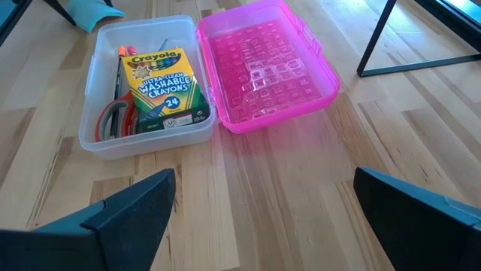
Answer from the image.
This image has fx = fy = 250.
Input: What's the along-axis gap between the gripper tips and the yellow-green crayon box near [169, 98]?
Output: 155 millimetres
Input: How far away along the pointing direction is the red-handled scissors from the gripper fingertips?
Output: 179 millimetres
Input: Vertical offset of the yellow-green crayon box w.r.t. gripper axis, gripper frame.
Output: 3 millimetres up
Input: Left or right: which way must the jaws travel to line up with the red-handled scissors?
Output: left
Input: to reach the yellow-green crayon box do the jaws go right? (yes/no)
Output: no
